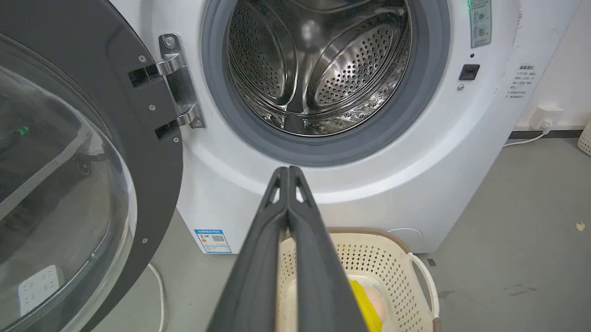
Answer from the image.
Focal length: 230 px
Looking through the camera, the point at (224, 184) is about 43.5 cm away.
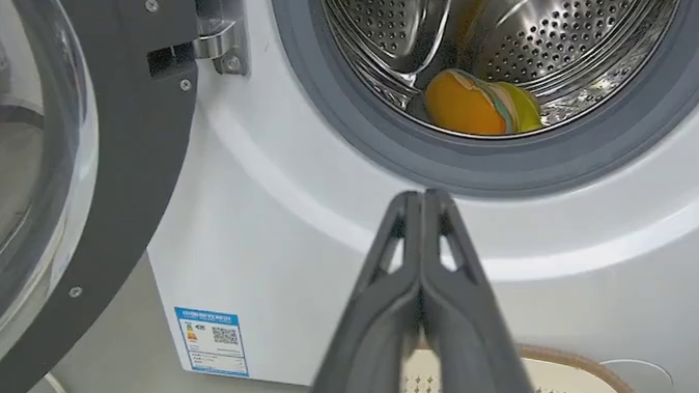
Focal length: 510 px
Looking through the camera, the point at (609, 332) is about 47.3 cm away.
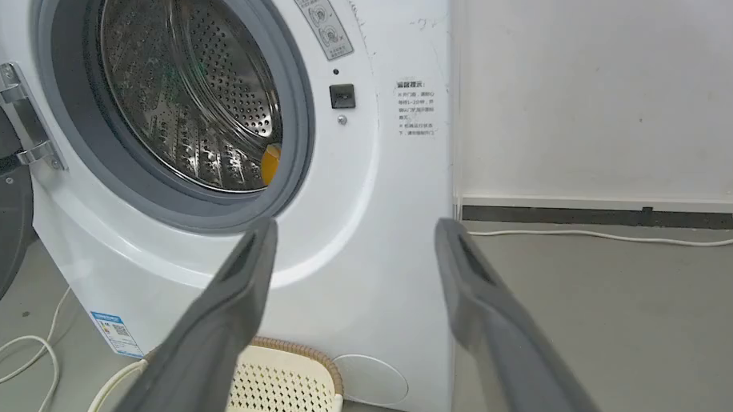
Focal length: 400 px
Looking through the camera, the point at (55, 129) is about 46.6 cm away.
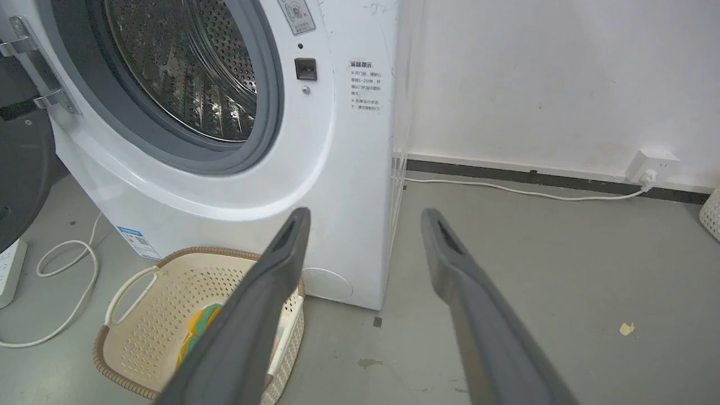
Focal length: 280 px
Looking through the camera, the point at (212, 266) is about 55.0 cm away.
